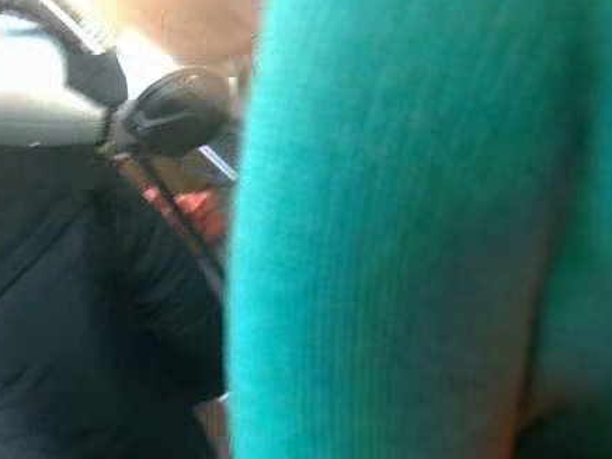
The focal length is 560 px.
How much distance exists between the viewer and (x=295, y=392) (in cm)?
5.1

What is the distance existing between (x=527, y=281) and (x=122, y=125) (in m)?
0.333

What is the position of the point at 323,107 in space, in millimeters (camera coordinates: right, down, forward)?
(2, -11, 48)

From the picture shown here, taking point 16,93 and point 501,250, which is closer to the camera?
point 501,250

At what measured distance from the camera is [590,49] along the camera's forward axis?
0.047 metres

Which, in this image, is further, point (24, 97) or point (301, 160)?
point (24, 97)

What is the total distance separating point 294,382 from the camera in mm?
51

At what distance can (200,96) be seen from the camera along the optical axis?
369mm

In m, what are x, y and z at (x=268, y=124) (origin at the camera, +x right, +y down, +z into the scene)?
(-0.003, -0.009, 0.050)

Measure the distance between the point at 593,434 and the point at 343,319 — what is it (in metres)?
0.033

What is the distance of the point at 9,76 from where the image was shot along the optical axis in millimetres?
303

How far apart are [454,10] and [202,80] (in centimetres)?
34.2

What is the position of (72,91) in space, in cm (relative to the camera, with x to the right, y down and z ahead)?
(-13.3, -7.8, 32.5)

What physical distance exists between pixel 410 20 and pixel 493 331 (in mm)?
29

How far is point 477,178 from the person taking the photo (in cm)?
4.9

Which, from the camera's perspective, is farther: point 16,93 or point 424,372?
point 16,93

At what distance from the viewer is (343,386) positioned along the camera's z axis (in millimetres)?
50

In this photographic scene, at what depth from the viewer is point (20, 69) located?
30.7 centimetres

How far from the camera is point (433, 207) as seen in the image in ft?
0.160
